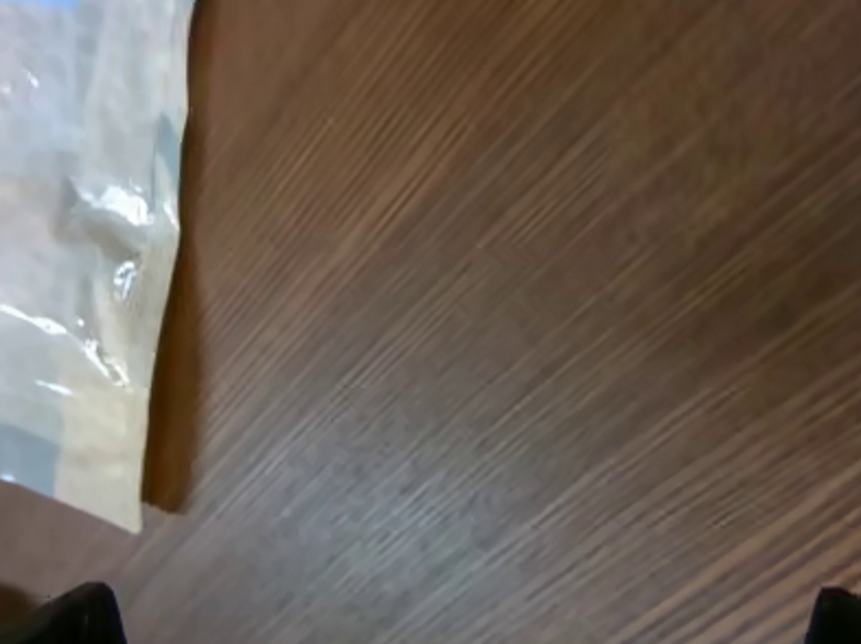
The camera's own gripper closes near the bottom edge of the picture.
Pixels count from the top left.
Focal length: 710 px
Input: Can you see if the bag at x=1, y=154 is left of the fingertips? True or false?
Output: true
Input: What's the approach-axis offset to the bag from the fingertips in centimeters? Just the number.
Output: 18.4
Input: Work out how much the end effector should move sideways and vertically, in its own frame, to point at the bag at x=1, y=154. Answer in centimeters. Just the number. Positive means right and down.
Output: [-16.5, -3.4]
